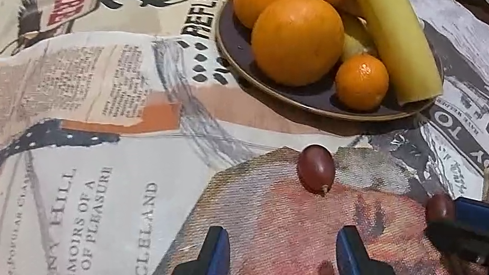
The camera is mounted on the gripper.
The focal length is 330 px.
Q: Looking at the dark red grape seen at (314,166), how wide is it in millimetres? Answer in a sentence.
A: A grasp on the dark red grape seen at (314,166) requires a jaw opening of about 21 millimetres.
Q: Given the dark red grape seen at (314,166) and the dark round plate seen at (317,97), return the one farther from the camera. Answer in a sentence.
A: Of the dark red grape seen at (314,166) and the dark round plate seen at (317,97), the more remote from the camera is the dark round plate.
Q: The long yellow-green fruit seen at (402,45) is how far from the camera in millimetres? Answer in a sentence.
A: The long yellow-green fruit seen at (402,45) has a depth from the camera of 191 millimetres.
